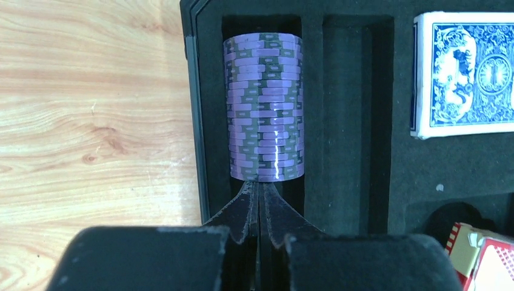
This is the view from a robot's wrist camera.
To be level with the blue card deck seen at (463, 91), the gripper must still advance 3.4 centimeters.
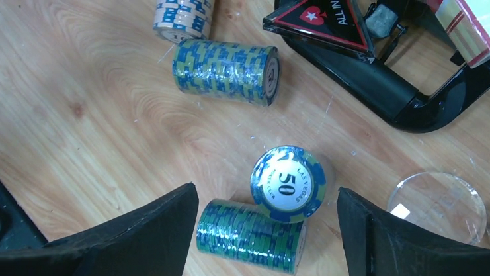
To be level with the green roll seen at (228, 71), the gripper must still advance 7.7 centimeters.
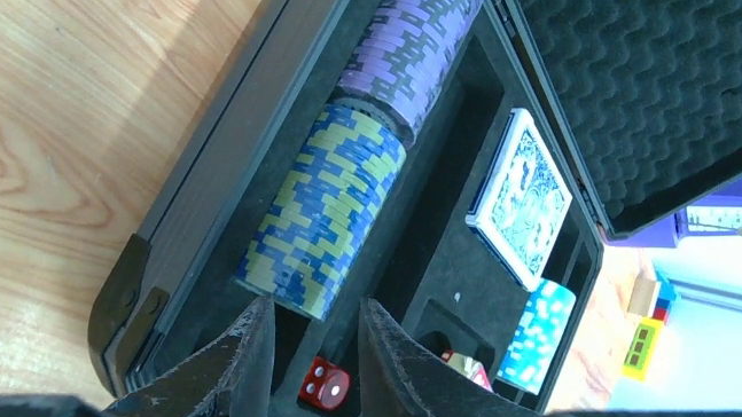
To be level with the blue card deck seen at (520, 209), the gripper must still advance 10.1 centimeters.
